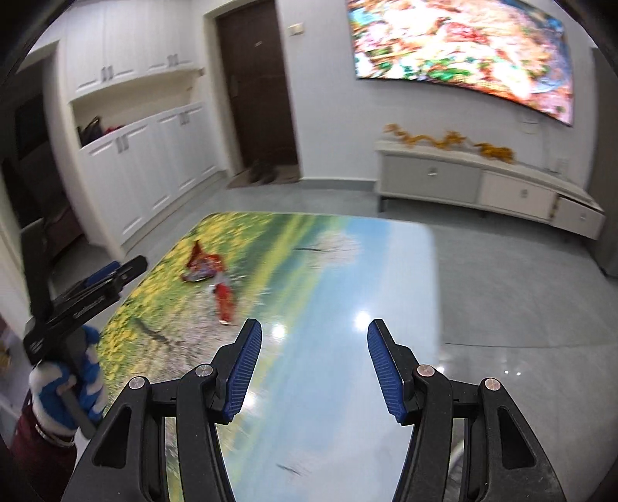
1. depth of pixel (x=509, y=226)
approximately 117.8 centimeters
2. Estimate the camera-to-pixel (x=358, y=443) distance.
approximately 19.1 centimeters
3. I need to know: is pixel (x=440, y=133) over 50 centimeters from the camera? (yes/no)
yes
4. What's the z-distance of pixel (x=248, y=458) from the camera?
approximately 18.3 centimeters
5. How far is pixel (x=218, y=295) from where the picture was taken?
approximately 34.0 centimeters
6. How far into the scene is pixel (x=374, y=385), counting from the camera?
approximately 24.1 centimeters
